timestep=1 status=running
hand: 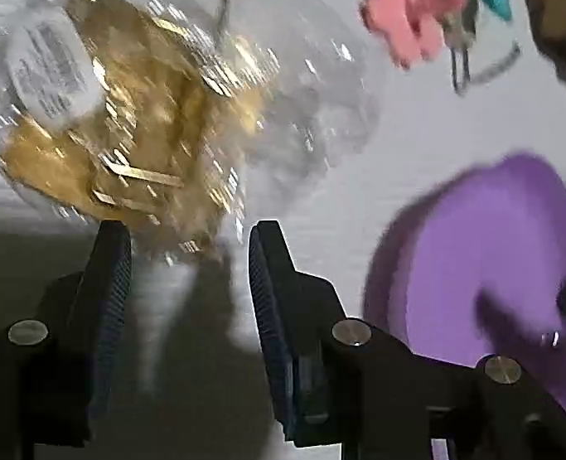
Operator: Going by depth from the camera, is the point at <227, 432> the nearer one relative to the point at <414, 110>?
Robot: yes
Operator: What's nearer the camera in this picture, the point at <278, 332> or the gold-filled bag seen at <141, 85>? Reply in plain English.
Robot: Depth-wise, of the point at <278, 332> and the gold-filled bag seen at <141, 85>, the nearer is the point at <278, 332>.
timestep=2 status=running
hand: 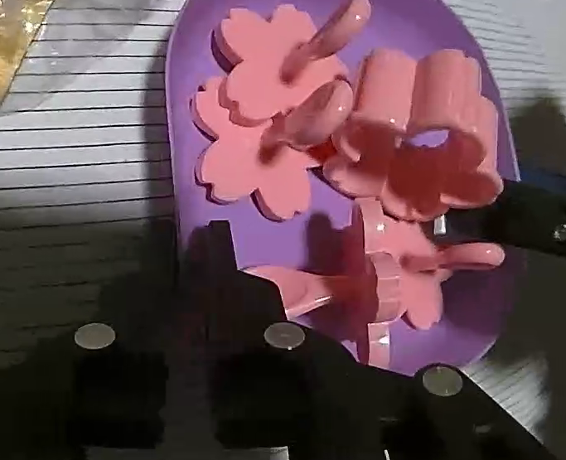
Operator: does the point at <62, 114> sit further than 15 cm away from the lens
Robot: no
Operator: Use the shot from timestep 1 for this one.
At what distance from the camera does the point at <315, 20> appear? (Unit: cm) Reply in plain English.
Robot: The range from the camera to the point at <315, 20> is 17.9 cm.
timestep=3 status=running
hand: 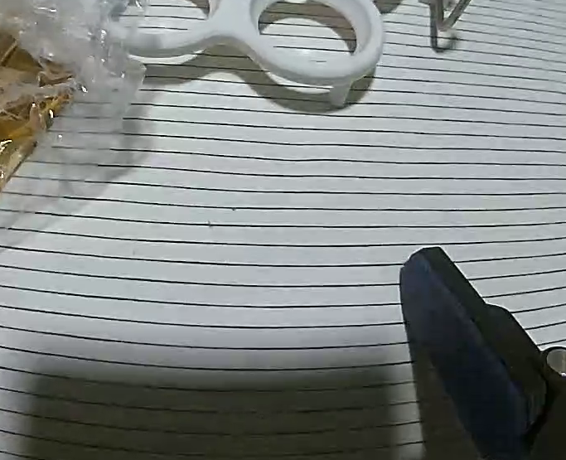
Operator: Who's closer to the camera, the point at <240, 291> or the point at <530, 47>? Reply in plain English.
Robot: When the point at <240, 291> and the point at <530, 47> are compared by distance to the camera, the closer is the point at <240, 291>.
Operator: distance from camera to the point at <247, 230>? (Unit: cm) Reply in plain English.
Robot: The point at <247, 230> has a depth from the camera of 12.6 cm.
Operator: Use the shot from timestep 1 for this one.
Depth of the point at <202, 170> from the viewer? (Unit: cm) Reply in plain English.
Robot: The distance from the camera to the point at <202, 170> is 14.3 cm.
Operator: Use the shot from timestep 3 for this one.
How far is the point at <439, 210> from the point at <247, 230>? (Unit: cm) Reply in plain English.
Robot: As the crow flies, the point at <439, 210> to the point at <247, 230> is 5.4 cm.
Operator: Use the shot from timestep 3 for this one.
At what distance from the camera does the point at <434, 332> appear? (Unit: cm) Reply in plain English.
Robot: The camera is separated from the point at <434, 332> by 10.6 cm.
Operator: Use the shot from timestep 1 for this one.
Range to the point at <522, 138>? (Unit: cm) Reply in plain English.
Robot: The point at <522, 138> sits 23.8 cm from the camera.
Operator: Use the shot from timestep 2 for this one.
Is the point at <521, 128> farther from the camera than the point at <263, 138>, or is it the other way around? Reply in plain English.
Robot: Looking at the point at <521, 128> and the point at <263, 138>, the one further back is the point at <521, 128>.
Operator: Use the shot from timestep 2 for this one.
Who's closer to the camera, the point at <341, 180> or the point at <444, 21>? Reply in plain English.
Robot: Looking at the point at <341, 180> and the point at <444, 21>, the camera sits closer to the point at <341, 180>.
